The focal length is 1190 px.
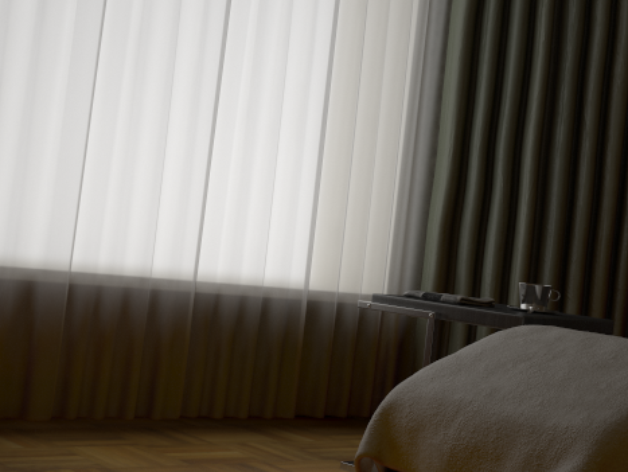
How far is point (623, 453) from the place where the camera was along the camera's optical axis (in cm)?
223

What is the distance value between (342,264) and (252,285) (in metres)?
0.42

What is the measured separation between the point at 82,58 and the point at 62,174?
0.35 metres

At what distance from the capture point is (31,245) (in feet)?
11.4

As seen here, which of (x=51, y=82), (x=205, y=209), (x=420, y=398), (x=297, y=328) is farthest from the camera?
(x=297, y=328)

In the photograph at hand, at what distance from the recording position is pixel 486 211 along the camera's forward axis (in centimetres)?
441

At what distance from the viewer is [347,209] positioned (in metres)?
4.23

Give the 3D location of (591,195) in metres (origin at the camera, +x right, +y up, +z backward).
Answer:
(1.00, 0.15, -4.31)

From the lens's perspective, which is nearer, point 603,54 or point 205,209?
point 205,209

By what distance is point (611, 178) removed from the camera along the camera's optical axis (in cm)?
431

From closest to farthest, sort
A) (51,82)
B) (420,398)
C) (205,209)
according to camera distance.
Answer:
(420,398) → (51,82) → (205,209)

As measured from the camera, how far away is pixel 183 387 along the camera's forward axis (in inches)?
152

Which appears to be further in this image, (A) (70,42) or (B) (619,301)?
(B) (619,301)

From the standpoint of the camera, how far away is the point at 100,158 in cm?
357

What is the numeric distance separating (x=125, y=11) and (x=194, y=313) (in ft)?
3.26

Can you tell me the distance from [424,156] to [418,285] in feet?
1.58

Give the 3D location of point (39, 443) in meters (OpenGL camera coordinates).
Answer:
(-0.77, -0.58, -3.34)

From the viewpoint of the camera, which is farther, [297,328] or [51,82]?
[297,328]

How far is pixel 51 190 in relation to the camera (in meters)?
3.48

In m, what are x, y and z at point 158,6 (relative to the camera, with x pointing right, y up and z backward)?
(-0.49, 0.72, -3.67)

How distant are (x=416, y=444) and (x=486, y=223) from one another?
197 centimetres

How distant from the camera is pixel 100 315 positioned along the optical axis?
3621 mm

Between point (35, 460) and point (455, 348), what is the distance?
70.2 inches
